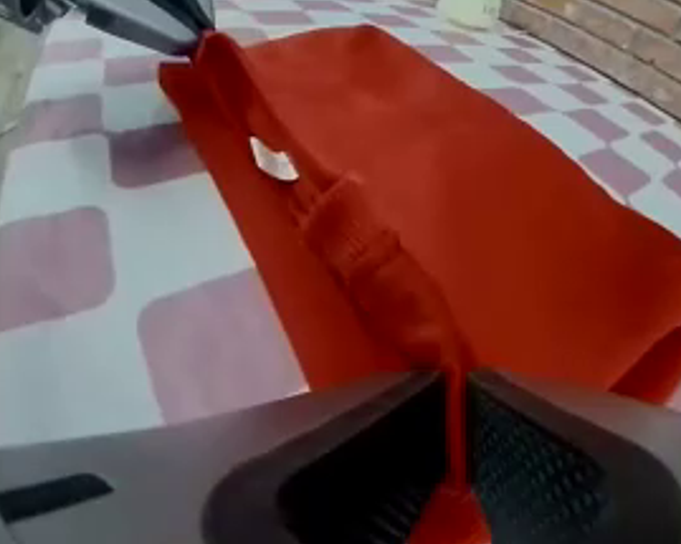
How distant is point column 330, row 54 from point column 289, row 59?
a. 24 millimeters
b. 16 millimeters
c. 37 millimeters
c. 37 millimeters
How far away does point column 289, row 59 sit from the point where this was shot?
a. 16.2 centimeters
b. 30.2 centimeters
b. 30.2 centimeters
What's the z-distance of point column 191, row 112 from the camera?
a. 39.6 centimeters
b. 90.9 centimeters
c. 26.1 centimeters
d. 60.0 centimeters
c. 26.1 centimeters
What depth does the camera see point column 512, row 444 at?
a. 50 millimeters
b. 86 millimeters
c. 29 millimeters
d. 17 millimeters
b. 86 millimeters
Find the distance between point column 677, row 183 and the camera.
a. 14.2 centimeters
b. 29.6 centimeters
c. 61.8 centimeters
b. 29.6 centimeters
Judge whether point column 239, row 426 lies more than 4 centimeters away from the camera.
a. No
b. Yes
b. Yes
